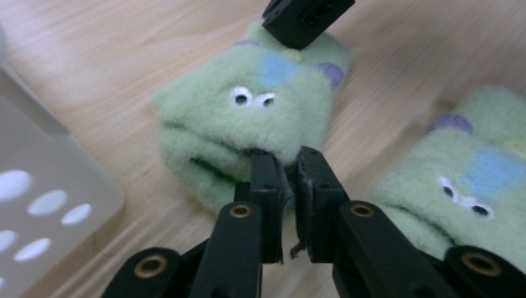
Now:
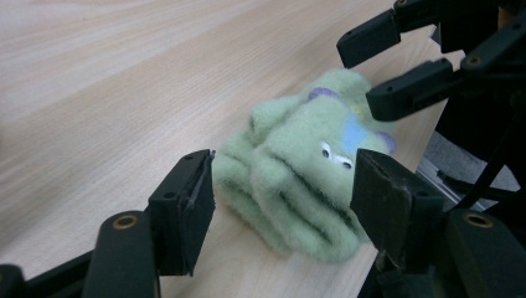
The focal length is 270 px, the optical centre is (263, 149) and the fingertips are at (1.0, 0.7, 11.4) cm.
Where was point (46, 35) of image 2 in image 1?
[160, 74]
